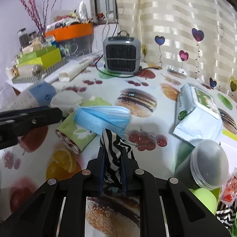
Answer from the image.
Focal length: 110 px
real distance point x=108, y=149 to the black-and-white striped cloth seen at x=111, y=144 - 0.007 meters.
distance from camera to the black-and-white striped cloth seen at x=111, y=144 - 0.113 meters.
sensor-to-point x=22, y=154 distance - 0.156 meters.
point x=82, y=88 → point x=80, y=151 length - 0.204 meters.
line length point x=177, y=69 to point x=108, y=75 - 0.325 meters.
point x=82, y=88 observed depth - 0.304 meters.
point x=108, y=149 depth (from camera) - 0.110 meters.
